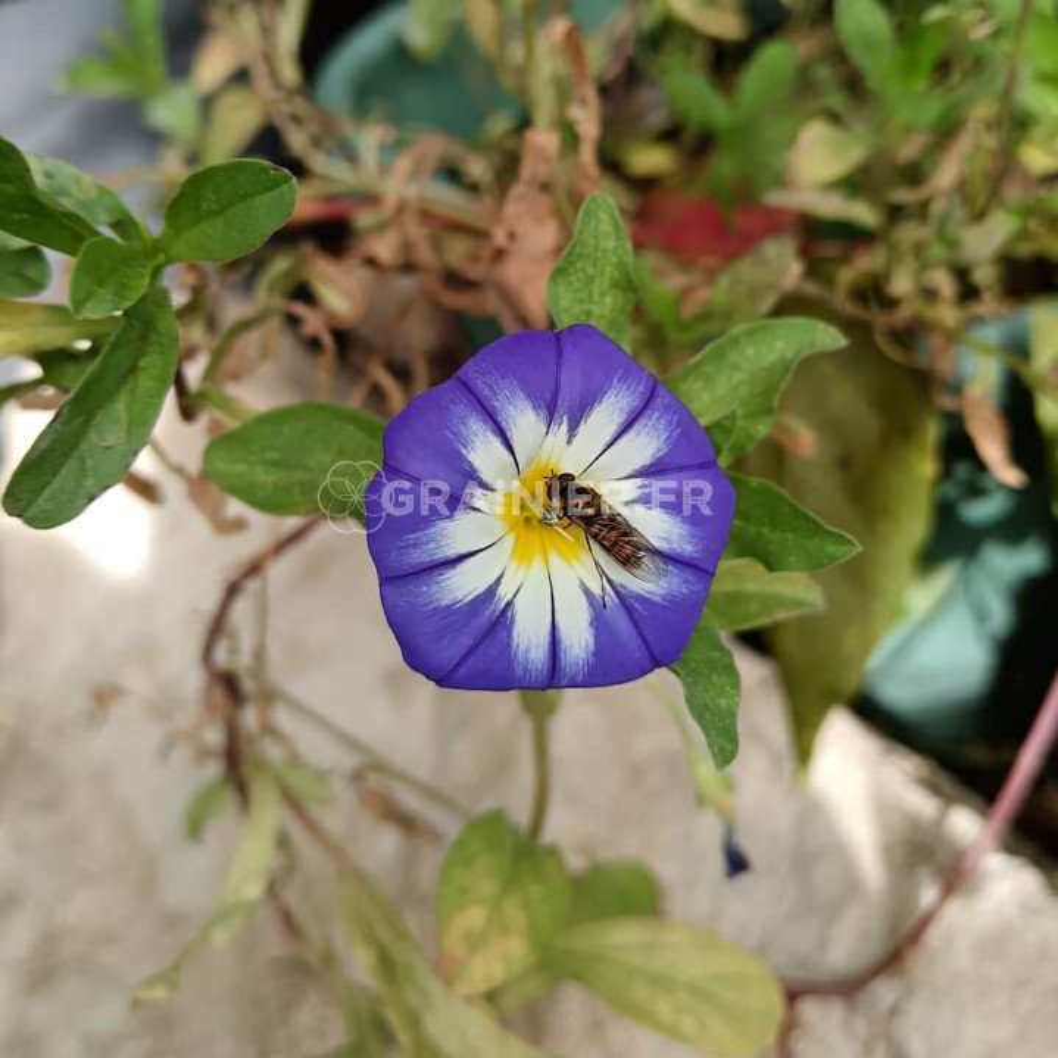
the blue flower depth (from camera) ... 0.162 m
the dried brown leaf located at 527,236 depth (from camera) ... 0.203 m
the hoverfly depth (from camera) ... 0.158 m
the green leaf located at 860,502 depth (from camera) ... 0.233 m
the thin vine stem located at 367,751 depth (from camera) ... 0.224 m
pixel 815,492 depth (from camera) ... 0.233 m
farther from lens, pixel 330,662 or pixel 554,530 ... pixel 330,662
